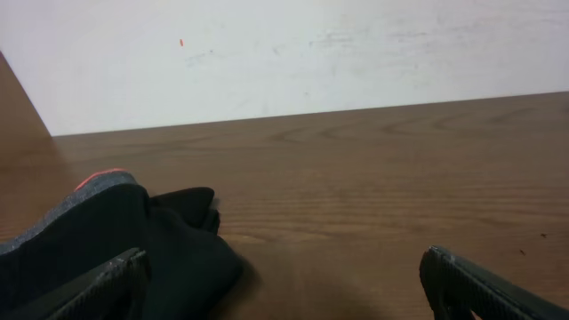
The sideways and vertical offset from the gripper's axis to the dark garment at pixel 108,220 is 15.4 cm left and 8.3 cm down.
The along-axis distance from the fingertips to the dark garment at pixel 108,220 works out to 12.8 cm.
